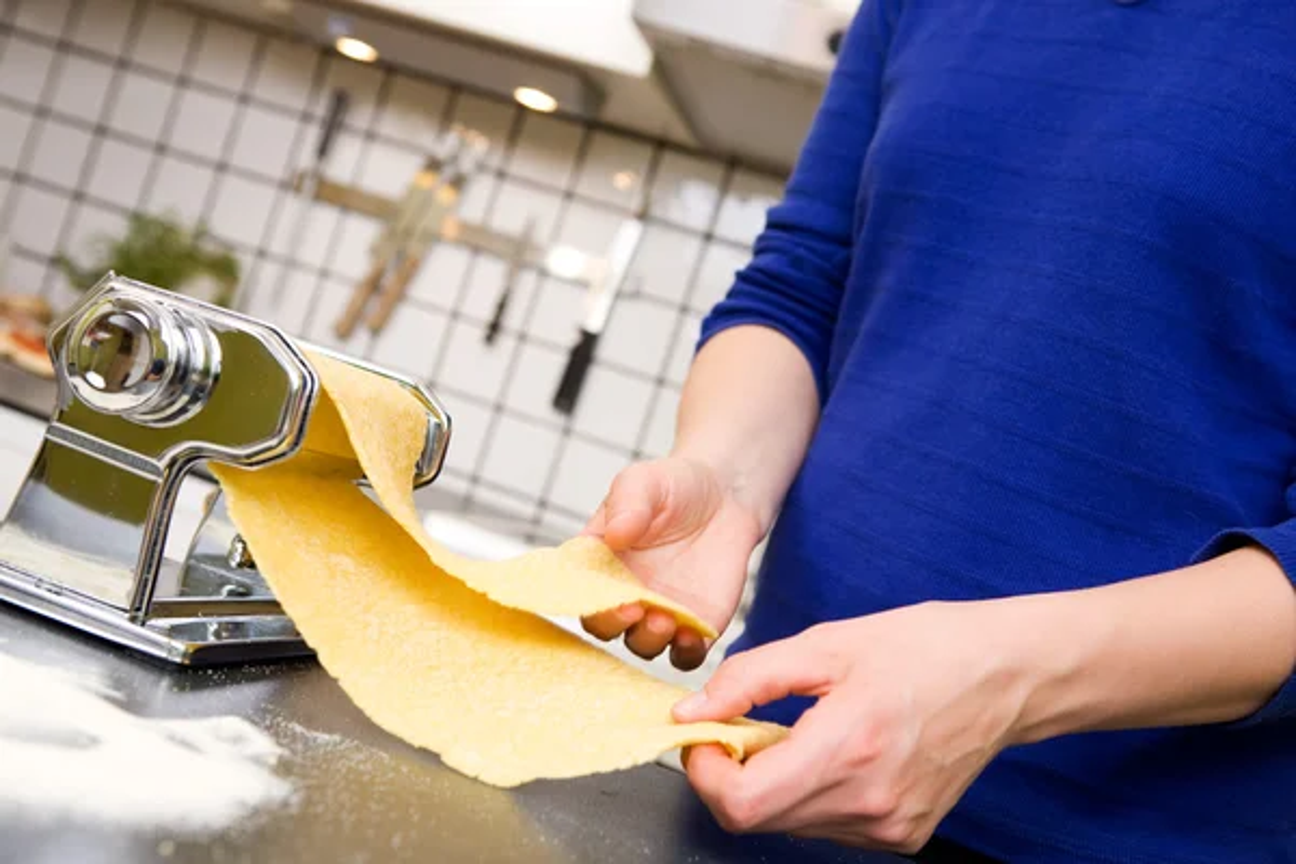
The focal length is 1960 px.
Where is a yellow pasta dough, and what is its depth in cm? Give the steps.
Location: (454, 616)
Edges: (217, 469), (748, 754)
Size in the image = √((748 − 217)² + (754 − 469)²) = 603 px
Real size ≈ 32.4 cm
Depth = focal length × real size ÷ size in the image = 1960 × 32.4 ÷ 603 = 105.3 cm
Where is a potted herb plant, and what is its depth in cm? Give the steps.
Location: (160, 260)
Edges: (59, 255), (238, 266)
Size in the image = √((238 − 59)² + (266 − 255)²) = 179 px
Real size ≈ 21.9 cm
Depth = focal length × real size ÷ size in the image = 1960 × 21.9 ÷ 179 = 239.8 cm
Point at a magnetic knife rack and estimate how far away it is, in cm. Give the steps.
Location: (471, 240)
Edges: (294, 180), (627, 297)
Size in the image = √((627 − 294)² + (297 − 180)²) = 353 px
Real size ≈ 43.1 cm
Depth = focal length × real size ÷ size in the image = 1960 × 43.1 ÷ 353 = 239.3 cm
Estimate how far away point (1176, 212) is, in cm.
118.3
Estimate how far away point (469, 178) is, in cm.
241.1
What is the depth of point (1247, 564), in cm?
108.6
